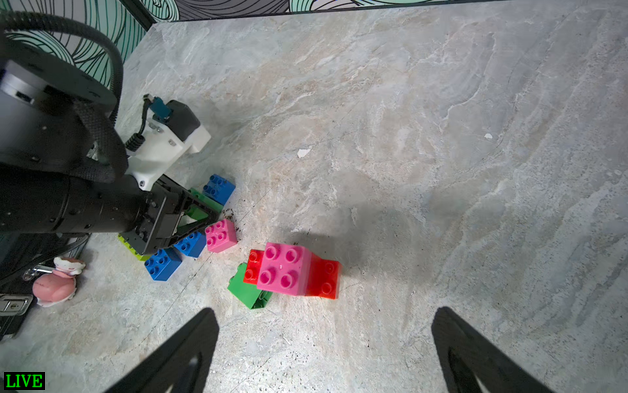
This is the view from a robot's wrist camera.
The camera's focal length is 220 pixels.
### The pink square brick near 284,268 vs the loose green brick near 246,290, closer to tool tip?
pink square brick

